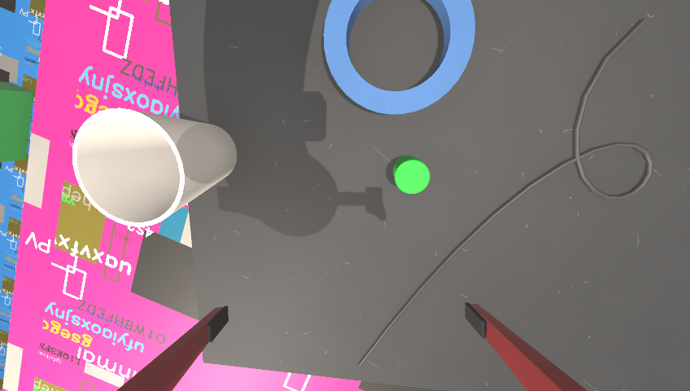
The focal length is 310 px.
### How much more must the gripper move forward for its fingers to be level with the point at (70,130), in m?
0.18 m

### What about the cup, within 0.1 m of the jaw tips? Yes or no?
no

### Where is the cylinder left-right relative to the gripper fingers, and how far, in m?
right by 0.05 m

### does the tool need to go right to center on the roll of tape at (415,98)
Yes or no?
yes

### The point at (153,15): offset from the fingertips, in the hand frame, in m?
left by 0.17 m, up by 0.20 m and forward by 0.15 m

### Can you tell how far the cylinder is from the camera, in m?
0.25 m

